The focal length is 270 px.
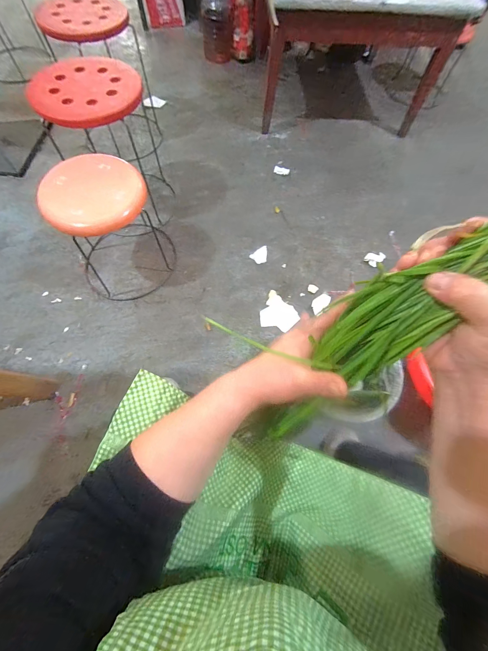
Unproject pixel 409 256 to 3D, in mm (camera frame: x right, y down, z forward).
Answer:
(131, -54, 213)

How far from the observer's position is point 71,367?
2.830 ft

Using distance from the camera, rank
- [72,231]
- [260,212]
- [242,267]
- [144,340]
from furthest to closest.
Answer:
[260,212] > [242,267] > [144,340] > [72,231]

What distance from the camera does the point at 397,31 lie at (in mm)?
1136

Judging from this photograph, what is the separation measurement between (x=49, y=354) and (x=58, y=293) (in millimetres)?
228

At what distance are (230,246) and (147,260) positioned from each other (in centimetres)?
32.6

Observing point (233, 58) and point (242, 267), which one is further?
point (233, 58)

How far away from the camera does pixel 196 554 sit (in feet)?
1.040

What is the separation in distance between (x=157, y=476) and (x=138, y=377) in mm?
137

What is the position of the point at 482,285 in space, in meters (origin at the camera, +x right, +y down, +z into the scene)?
(0.161, -0.027, 0.183)

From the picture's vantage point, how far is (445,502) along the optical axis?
23.7cm

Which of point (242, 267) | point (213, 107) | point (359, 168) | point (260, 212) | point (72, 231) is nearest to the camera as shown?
point (72, 231)

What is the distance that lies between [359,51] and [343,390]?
7.799 ft

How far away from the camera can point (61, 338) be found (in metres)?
0.898

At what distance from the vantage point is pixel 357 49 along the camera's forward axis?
168.7cm

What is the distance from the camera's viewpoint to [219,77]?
5.277ft

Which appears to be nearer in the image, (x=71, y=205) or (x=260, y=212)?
(x=71, y=205)

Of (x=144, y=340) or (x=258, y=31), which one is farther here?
(x=258, y=31)

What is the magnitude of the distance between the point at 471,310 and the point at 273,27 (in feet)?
4.712

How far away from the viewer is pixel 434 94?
1478mm

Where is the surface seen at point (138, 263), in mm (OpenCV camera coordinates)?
(-408, -239, 1043)

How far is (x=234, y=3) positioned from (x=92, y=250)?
5.371 feet

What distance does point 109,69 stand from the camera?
825 mm
